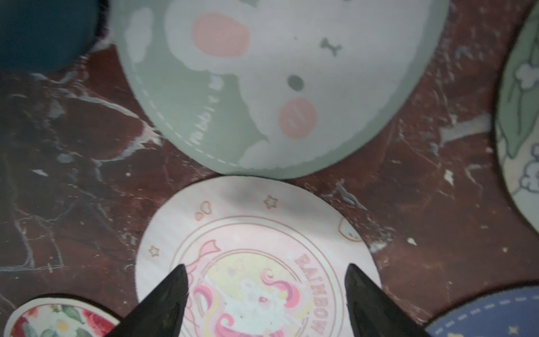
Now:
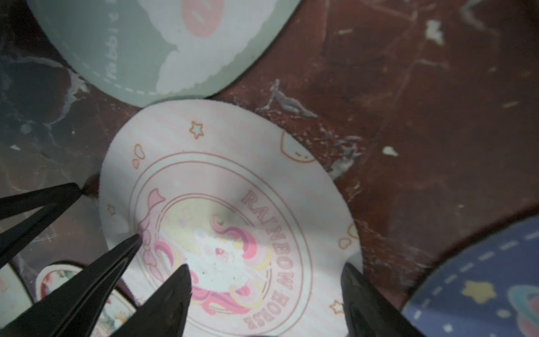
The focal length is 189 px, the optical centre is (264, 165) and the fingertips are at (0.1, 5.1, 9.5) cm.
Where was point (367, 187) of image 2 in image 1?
[393, 262]
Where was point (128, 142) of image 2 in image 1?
[196, 197]
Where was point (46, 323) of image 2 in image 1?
out of view
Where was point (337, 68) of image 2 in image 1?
[387, 182]
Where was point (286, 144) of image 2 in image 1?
[343, 226]
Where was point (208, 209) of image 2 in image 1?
[261, 263]
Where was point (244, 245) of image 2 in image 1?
[288, 296]
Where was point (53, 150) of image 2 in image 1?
[95, 185]
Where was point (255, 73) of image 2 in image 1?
[326, 171]
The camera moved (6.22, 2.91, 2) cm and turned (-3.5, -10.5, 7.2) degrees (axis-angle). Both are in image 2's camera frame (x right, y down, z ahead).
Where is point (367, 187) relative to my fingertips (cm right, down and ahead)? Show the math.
Match in image 1: (393, 262)
Lens distortion: small
With the camera's turn undone = (393, 262) rotated by (3.5, 10.5, -7.2) degrees = (460, 241)
Shift in x = 460 - 367 = 93 px
Pixels from centre = 460 - 264 = 196 px
Depth = (focal length * move right - pixels from centre * move ahead) / shift = (189 * 6.22 - 196 * 2) / 93 = (1175.58 - 392) / 93 = 783.58 / 93 = 8.4 cm
Right of the camera = (x - centre x) * depth / focal length = (367 - 264) * 8.4 / 189 = 4.6 cm
Down from the camera = (y - centre y) * depth / focal length = (187 - 165) * 8.4 / 189 = 1.0 cm
From the fingertips = (right, down, depth) - fingertips = (4.6, 1.0, 8.4) - (0.1, 5.1, 9.5) = (4.5, -4.1, -1.1) cm
Would closing now pinch that exact spot? no
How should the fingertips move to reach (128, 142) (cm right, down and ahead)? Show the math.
Match in image 1: (196, 197)
Lens distortion: small
With the camera's turn undone = (196, 197) rotated by (3.5, 10.5, -7.2) degrees = (237, 190)
Shift in x = 237 - 128 = 109 px
Pixels from centre = 237 - 264 = -27 px
Depth = (focal length * move right - pixels from centre * move ahead) / shift = (189 * 6.22 - (-27) * 2) / 109 = (1175.58 - (-54)) / 109 = 1229.58 / 109 = 11.3 cm
Right of the camera = (x - centre x) * depth / focal length = (128 - 264) * 11.3 / 189 = -8.1 cm
Down from the camera = (y - centre y) * depth / focal length = (142 - 165) * 11.3 / 189 = -1.4 cm
From the fingertips = (right, down, depth) - fingertips = (-8.1, -1.4, 11.3) - (0.1, 5.1, 9.5) = (-8.2, -6.5, 1.8) cm
Would closing now pinch that exact spot? no
